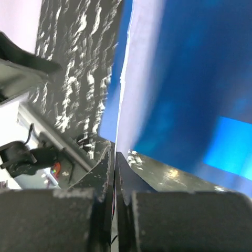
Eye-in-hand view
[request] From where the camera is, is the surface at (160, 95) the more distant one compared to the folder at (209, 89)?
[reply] Yes
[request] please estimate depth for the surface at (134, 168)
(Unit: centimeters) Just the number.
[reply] 10.2
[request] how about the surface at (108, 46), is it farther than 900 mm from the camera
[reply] No
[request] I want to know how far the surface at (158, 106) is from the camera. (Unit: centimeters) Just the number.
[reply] 36.4
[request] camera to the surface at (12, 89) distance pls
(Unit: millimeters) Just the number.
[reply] 279
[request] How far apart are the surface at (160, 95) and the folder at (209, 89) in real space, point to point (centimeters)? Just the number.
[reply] 8.4
